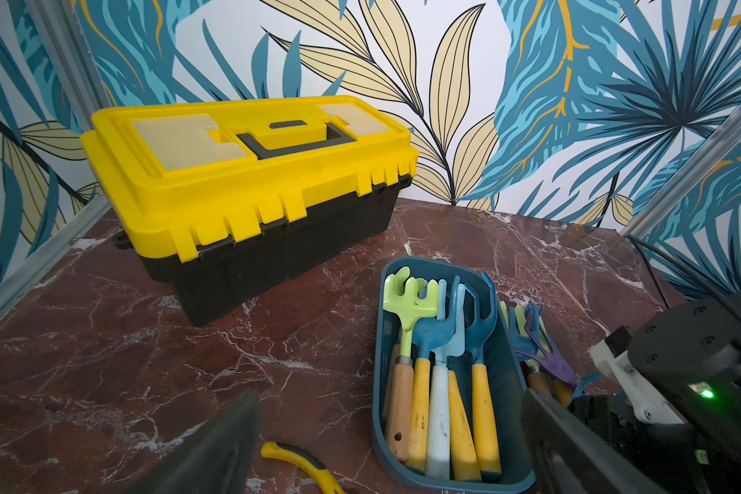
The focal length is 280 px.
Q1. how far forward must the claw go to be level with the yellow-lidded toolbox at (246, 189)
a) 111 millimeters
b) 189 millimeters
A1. b

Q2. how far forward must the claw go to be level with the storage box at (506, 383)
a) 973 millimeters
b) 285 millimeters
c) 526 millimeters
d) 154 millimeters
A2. d

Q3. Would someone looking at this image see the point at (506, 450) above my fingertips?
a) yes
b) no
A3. b

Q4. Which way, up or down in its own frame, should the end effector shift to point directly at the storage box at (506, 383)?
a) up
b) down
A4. b

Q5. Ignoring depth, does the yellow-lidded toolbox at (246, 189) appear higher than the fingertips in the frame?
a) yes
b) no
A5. a

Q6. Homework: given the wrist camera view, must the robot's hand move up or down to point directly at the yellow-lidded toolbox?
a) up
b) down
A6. a

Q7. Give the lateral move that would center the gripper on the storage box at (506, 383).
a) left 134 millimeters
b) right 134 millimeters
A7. b

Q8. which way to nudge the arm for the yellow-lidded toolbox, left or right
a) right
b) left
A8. b

